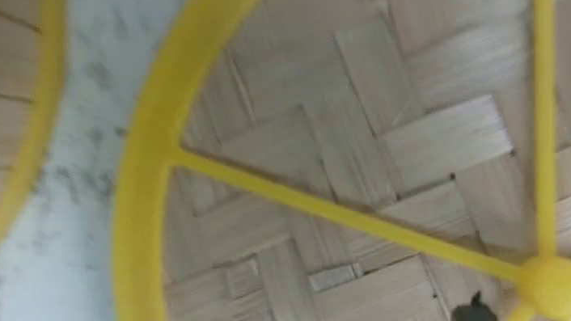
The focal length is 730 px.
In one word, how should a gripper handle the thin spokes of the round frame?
Gently
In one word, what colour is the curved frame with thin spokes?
Yellow
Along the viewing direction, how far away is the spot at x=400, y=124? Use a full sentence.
The z-distance from the camera to the spot at x=400, y=124 is 19.2 centimetres.
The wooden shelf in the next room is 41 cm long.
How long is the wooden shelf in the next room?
The wooden shelf is 41 cm long.
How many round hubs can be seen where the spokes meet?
There is one round hub.
